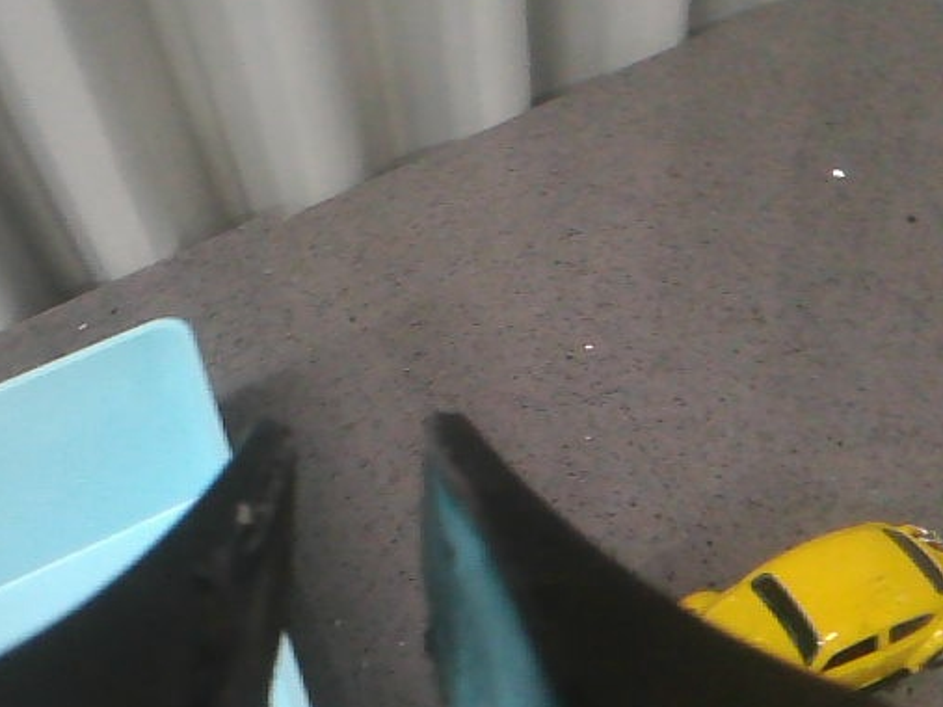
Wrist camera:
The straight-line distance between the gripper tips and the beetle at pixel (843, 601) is 248 millimeters.
